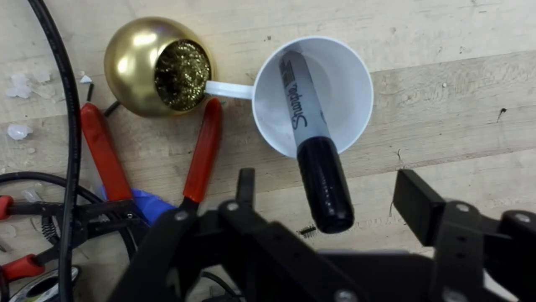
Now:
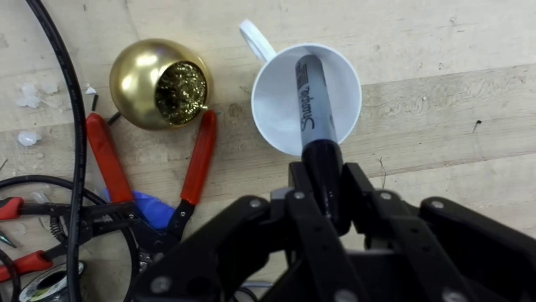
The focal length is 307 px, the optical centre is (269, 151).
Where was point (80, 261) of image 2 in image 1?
[74, 266]
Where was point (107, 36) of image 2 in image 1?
[103, 20]
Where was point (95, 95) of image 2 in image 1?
[91, 83]
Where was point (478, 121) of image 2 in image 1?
[502, 110]
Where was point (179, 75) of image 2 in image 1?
[180, 56]
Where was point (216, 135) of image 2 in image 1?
[221, 127]
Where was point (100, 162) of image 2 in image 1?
[96, 156]
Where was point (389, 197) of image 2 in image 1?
on the gripper
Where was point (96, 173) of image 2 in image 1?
[92, 169]
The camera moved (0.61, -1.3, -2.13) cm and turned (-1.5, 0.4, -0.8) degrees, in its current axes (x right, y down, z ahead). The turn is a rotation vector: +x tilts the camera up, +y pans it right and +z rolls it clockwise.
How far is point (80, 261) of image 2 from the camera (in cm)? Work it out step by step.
Same point in image 1: (74, 266)
Lens distortion: small
Without the rotation = (74, 266) rotated by (1.5, -0.4, 0.8) degrees = (71, 255)
Parallax in x = 71 − 80 = -9 px, too small to triangulate
Depth ≈ 29.2 cm
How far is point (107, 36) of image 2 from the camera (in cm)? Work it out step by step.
Same point in image 1: (103, 20)
Lens distortion: small
Without the rotation = (103, 20) rotated by (1.5, -0.4, 0.8) degrees = (100, 7)
Parallax in y = 7 − 36 = -29 px
Pixels from centre = 7 − 151 = -144 px
Depth = (focal length × move down − pixels from centre × move ahead) ÷ parallax = (307 × (-1.3) − (-144) × (-2.13)) ÷ (-29) = (-399.1 − 306.72) ÷ (-29) = -705.82 ÷ (-29) = 24.3 cm
